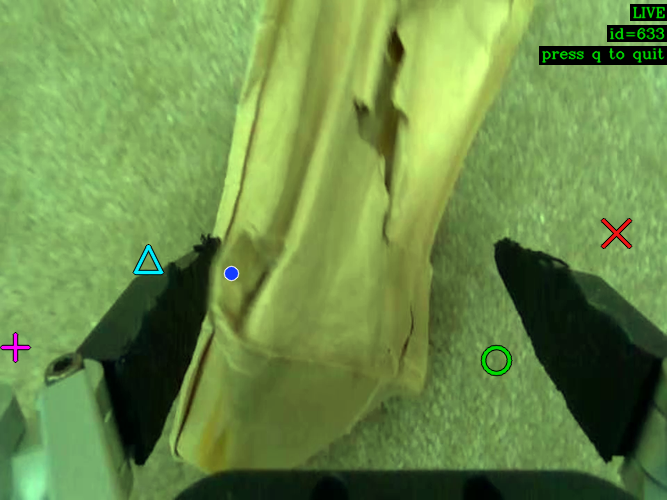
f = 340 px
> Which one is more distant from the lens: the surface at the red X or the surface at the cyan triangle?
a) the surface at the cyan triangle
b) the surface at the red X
b
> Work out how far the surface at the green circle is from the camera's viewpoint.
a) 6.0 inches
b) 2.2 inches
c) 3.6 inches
a
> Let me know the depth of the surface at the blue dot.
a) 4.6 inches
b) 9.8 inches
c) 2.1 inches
a
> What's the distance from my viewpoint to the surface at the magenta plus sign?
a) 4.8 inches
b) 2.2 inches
a
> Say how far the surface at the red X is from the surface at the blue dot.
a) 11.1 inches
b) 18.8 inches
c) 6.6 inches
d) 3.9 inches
c
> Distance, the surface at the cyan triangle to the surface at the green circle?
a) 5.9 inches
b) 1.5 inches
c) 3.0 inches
a
